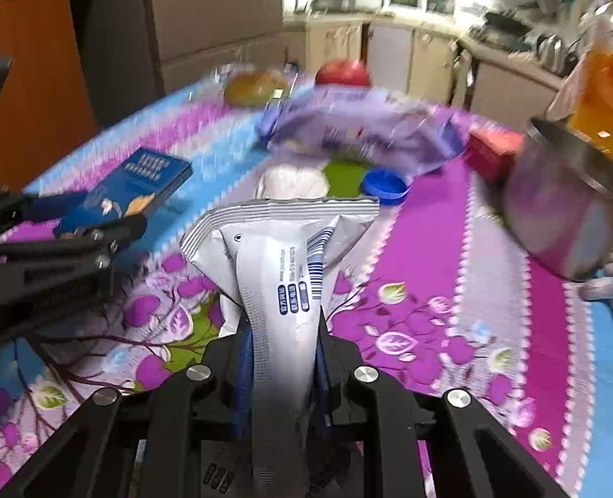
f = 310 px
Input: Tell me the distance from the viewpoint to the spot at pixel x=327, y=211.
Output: roughly 12.3 cm
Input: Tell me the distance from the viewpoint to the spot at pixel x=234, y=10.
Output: roughly 67.2 cm
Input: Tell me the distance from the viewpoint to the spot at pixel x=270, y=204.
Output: roughly 12.3 cm
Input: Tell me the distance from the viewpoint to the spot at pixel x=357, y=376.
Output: roughly 7.5 cm
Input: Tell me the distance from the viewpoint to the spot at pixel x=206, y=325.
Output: roughly 16.9 cm
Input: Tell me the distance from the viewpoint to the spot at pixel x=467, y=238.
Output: roughly 22.7 cm
